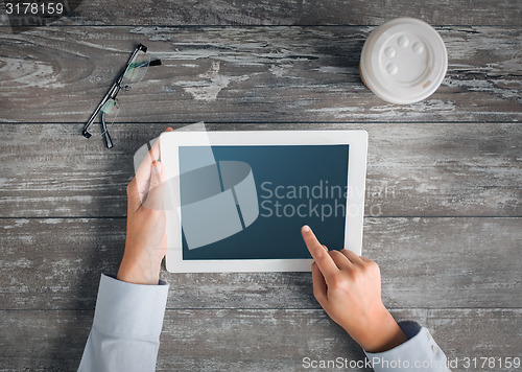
> How far should the jaws open to grab the disposable coffee cup?
A) 93 mm
B) 168 mm
A) 93 mm
> How wide is the white shirt cuff @ (129, 308), for grasping purposes?
A) 49 mm
B) 80 mm
B) 80 mm
> how long the eyeglasses in real life
A) 195 mm
B) 304 mm
C) 80 mm
D) 125 mm
D) 125 mm
> Camera-to-disposable coffee cup range?
A) 6759 mm
B) 637 mm
C) 1399 mm
D) 3075 mm
B) 637 mm
